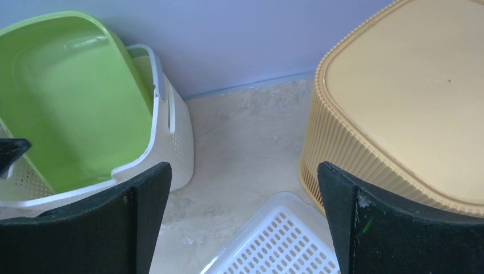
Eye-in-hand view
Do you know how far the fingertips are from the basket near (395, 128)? About 15.2 centimeters.
